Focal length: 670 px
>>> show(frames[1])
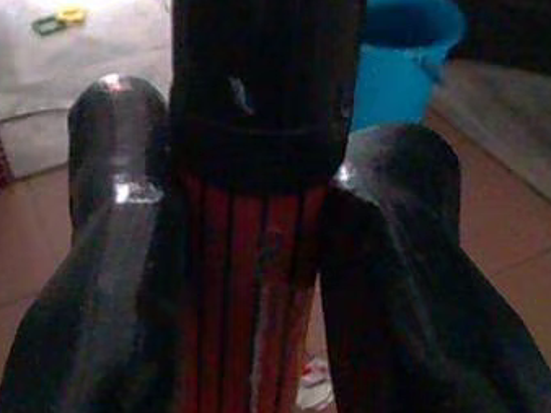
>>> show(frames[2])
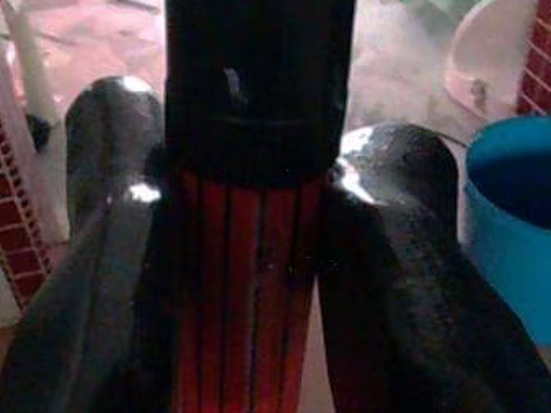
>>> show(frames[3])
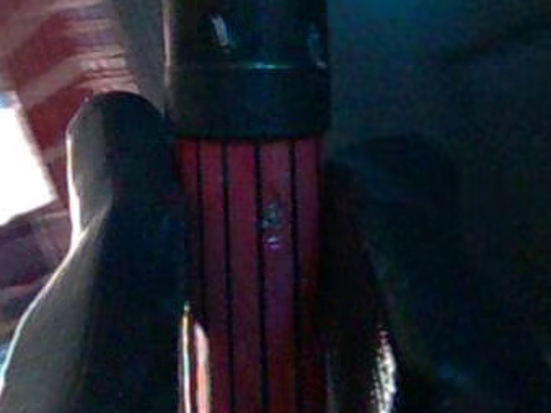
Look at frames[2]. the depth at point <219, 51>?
6.9cm
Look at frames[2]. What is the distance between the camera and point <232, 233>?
8.2cm
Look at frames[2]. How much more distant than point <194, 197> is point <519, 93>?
107.8cm
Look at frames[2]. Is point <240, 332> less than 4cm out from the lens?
no
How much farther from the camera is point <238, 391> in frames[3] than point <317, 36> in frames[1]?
2.3cm
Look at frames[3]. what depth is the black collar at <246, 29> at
8.2cm
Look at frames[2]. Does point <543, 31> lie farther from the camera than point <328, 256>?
yes
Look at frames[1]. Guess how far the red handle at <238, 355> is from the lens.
9.9cm
